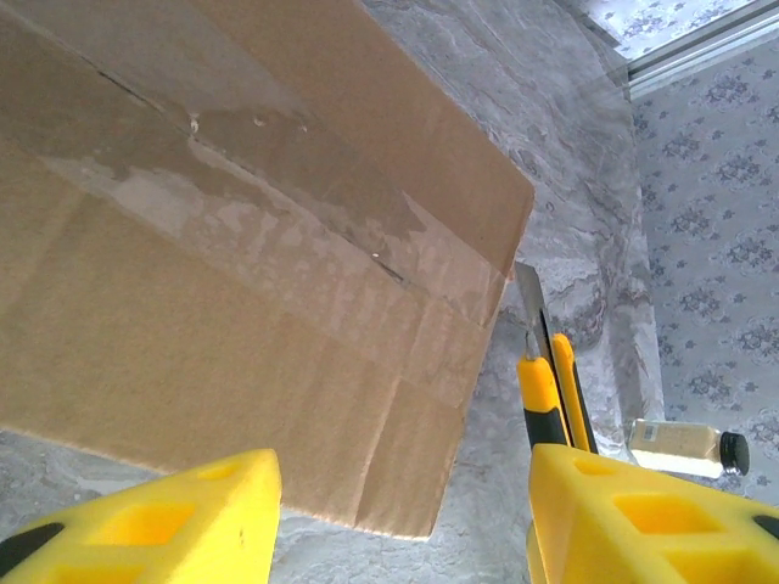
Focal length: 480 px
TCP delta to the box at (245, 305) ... Left 3.5cm, up 2.3cm, forward 2.6cm
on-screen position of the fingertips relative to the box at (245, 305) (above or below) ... Below
